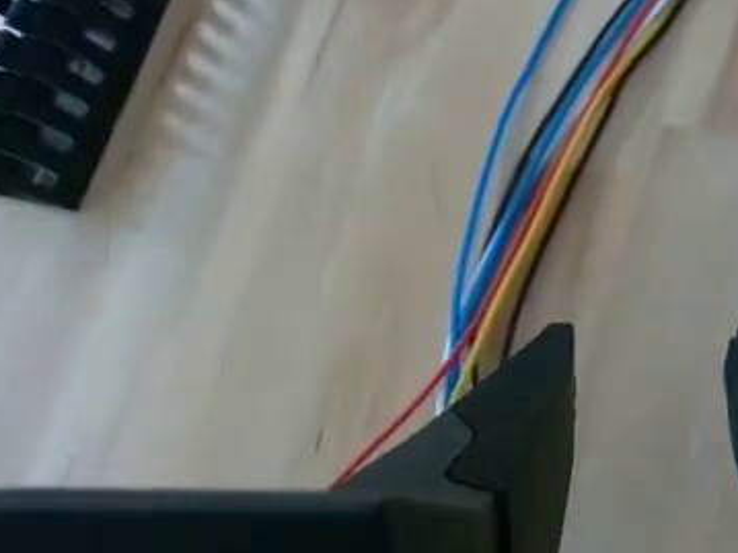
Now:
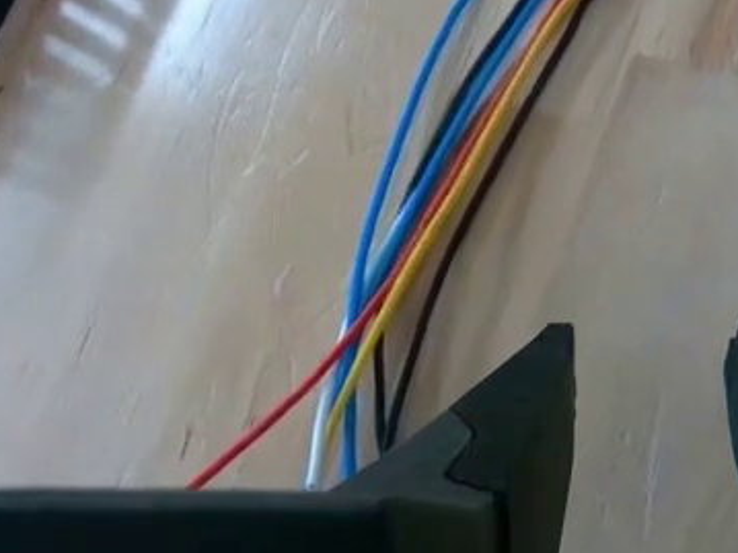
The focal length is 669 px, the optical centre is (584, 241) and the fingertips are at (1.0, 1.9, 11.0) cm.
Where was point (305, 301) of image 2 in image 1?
[412, 329]
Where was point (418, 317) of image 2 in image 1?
[506, 338]
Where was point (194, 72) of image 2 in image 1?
[295, 143]
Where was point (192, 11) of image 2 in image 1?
[288, 91]
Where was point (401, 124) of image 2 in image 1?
[480, 182]
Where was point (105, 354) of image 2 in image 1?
[245, 375]
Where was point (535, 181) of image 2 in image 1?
[591, 228]
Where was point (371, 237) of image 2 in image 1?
[463, 273]
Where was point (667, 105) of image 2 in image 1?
[692, 163]
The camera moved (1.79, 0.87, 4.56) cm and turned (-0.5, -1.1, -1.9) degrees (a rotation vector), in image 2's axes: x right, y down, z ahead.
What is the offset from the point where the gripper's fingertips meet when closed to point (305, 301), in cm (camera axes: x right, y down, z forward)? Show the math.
Same point in image 1: (412, 329)
Lens distortion: small
Corrected for the turn = (412, 329) rotated by (0.5, 1.1, 1.9) degrees = (423, 317)
Shift in x = 423 - 305 = 118 px
Pixels from centre = 423 - 584 = -161 px
Depth = (focal length * move right - pixels from centre * move ahead) / shift = (669 * 1.79 - (-161) * 4.56) / 118 = (1197.51 - (-734.16)) / 118 = 1931.67 / 118 = 16.4 cm
Right of the camera = (x - centre x) * depth / focal length = (305 - 584) * 16.4 / 669 = -6.8 cm
Down from the camera = (y - centre y) * depth / focal length = (301 - 241) * 16.4 / 669 = 1.5 cm
From the fingertips = (right, down, depth) - fingertips = (-6.8, 1.5, 16.4) - (1.0, 1.9, 11.0) = (-7.8, -0.4, 5.4) cm
Between the fingers? no
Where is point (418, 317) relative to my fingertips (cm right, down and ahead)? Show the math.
Same point in image 1: (506, 338)
Lens distortion: small
Corrected for the turn = (506, 338) rotated by (0.5, 1.1, 1.9) degrees = (516, 329)
Shift in x = 516 - 418 = 98 px
Pixels from centre = 516 - 584 = -68 px
Depth = (focal length * move right - pixels from centre * move ahead) / shift = (669 * 1.79 - (-68) * 4.56) / 98 = (1197.51 - (-310.08)) / 98 = 1507.59 / 98 = 15.4 cm
Right of the camera = (x - centre x) * depth / focal length = (418 - 584) * 15.4 / 669 = -3.8 cm
Down from the camera = (y - centre y) * depth / focal length = (317 - 241) * 15.4 / 669 = 1.7 cm
From the fingertips = (right, down, depth) - fingertips = (-3.8, 1.7, 15.4) - (1.0, 1.9, 11.0) = (-4.8, -0.2, 4.4) cm
Between the fingers? no
